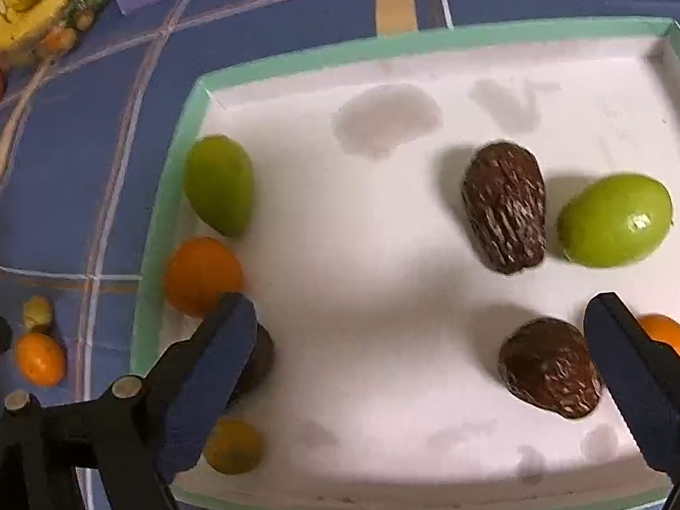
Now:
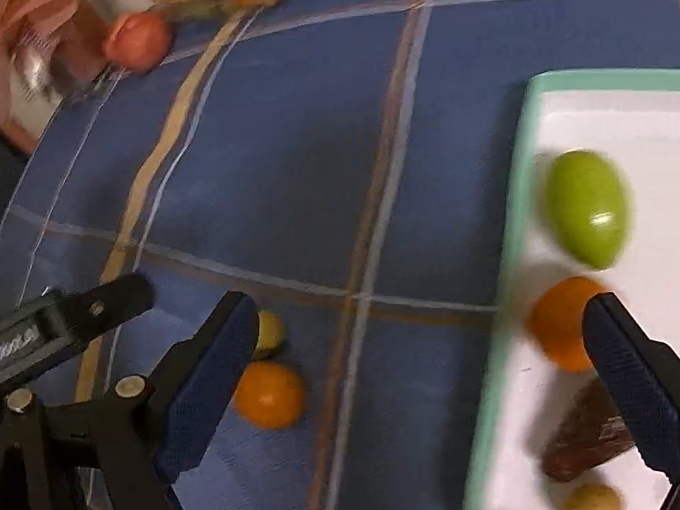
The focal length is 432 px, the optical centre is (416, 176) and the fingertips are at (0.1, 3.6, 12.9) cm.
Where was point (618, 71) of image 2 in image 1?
[263, 62]
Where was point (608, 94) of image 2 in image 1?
[264, 83]
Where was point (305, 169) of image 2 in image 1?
[71, 184]
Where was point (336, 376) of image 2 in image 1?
[81, 342]
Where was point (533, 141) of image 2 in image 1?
[192, 137]
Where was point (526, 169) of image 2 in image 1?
[178, 160]
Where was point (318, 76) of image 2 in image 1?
[87, 106]
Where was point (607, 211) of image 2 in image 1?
[223, 187]
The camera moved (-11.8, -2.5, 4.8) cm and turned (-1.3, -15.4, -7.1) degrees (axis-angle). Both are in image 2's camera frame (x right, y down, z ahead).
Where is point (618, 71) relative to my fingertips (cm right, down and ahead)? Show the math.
In image 1: (263, 62)
Lens distortion: too large to triangulate
Depth ≈ 19.9 cm
Right of the camera ≈ 10.3 cm
Down from the camera ≈ -5.4 cm
Offset = (right, down, depth) - fingertips = (10.3, -5.4, 19.9) - (0.1, 3.6, 12.9) = (10.2, -9.0, 7.0) cm
Between the fingers? no
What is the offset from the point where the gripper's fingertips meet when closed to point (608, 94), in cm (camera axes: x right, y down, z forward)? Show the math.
In image 1: (264, 83)
Lens distortion: too large to triangulate
Depth ≈ 21.1 cm
Right of the camera ≈ 10.2 cm
Down from the camera ≈ -4.4 cm
Offset = (right, down, depth) - fingertips = (10.2, -4.4, 21.1) - (0.1, 3.6, 12.9) = (10.1, -8.0, 8.2) cm
Between the fingers? no
